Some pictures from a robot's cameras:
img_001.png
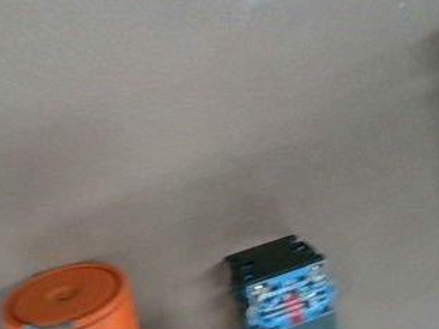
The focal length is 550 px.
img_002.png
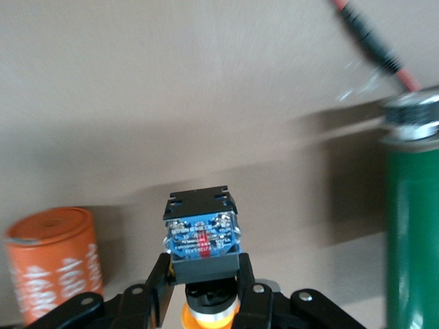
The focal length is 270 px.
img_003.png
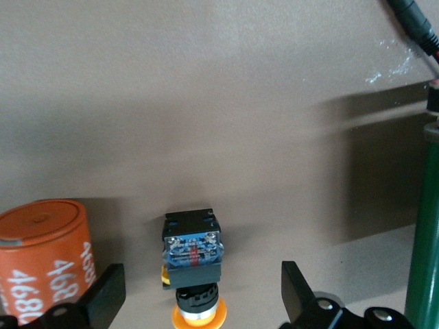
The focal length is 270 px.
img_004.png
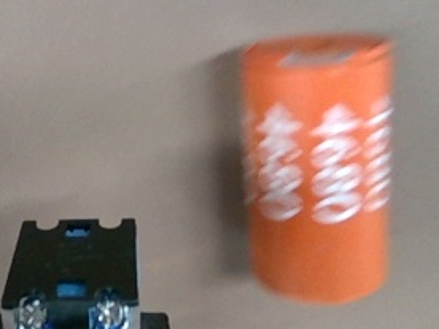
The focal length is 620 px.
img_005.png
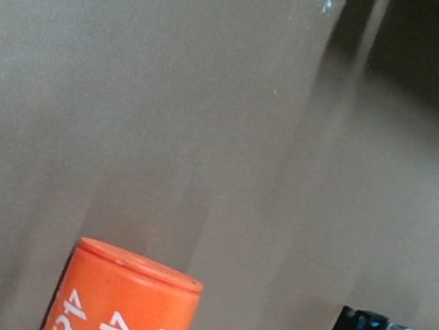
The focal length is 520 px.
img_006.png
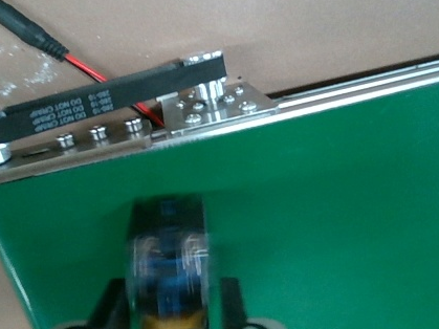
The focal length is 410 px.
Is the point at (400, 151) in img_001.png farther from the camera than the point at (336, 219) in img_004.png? yes
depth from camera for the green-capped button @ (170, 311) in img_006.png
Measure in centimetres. 13.7
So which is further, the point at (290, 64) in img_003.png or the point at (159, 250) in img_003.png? point at (159, 250) in img_003.png
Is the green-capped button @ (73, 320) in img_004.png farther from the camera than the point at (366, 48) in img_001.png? no
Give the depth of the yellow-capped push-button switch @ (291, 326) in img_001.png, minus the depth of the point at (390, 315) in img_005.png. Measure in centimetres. -3.8
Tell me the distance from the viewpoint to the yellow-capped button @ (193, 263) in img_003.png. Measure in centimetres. 16.4
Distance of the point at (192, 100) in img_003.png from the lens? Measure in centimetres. 15.6
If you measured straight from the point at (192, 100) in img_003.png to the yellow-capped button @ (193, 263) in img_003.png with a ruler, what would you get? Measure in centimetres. 9.9
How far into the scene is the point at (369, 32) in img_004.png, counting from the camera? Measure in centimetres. 22.6
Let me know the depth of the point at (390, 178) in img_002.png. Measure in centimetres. 15.3
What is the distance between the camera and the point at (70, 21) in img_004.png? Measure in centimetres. 19.8
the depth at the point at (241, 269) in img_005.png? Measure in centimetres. 21.9
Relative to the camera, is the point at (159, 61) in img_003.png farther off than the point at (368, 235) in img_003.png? no
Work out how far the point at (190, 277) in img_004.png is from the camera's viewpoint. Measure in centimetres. 23.9
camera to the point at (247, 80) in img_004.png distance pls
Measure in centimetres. 19.7
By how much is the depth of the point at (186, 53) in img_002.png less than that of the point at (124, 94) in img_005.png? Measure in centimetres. 2.7
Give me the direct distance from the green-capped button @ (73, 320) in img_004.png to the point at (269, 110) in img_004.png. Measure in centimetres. 8.9
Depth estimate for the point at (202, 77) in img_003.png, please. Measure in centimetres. 15.3
